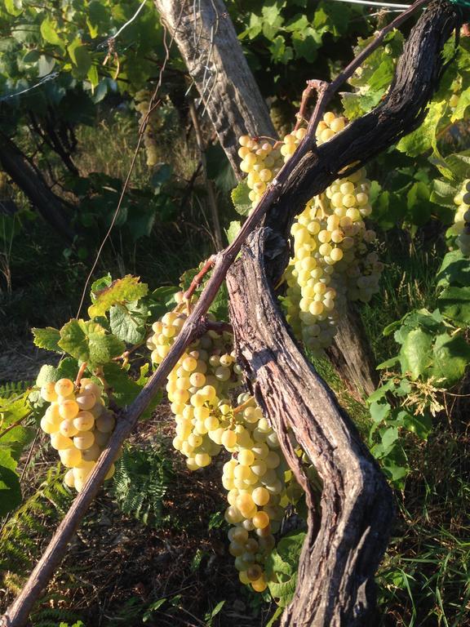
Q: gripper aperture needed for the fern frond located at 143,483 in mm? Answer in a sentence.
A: It measures about 73 mm.
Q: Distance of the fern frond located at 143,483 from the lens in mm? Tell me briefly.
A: Around 1227 mm.
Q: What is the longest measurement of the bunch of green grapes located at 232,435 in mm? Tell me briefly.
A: Around 300 mm, longest side.
